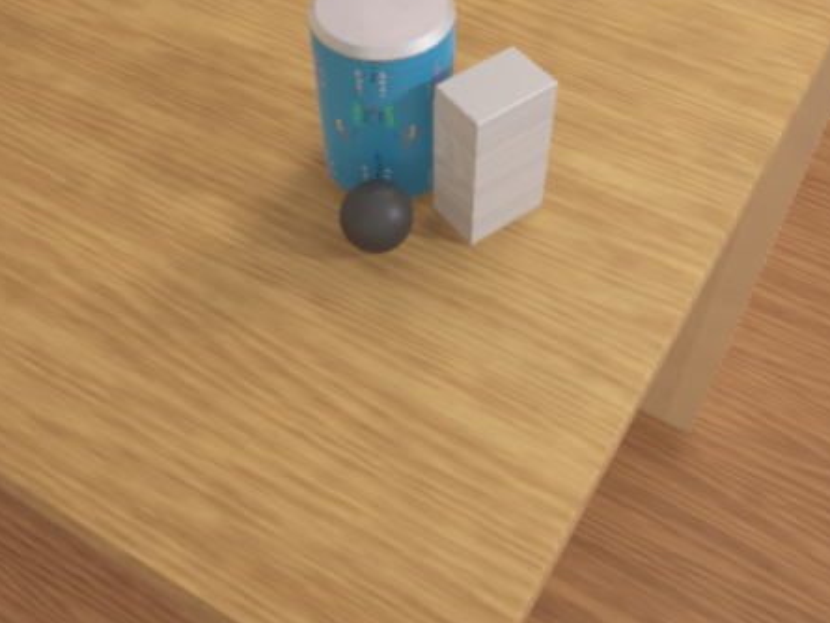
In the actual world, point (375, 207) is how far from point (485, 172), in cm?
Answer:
Approximately 5.9cm.
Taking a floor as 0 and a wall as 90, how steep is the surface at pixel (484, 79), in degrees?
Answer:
Approximately 0 degrees.
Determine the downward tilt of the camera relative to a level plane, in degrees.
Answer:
Approximately 54 degrees.
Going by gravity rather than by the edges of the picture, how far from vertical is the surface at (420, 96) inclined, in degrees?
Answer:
Approximately 0 degrees.
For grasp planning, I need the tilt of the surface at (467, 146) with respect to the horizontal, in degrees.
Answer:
Approximately 90 degrees.
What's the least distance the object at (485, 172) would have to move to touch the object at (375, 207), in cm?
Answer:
Approximately 1.9cm.
